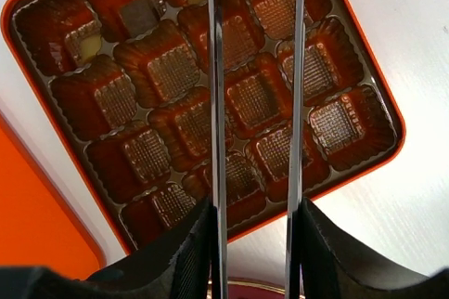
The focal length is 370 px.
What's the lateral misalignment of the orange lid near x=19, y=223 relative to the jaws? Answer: left: 0.182 meters
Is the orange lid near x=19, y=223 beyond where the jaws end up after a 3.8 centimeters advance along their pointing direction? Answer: yep
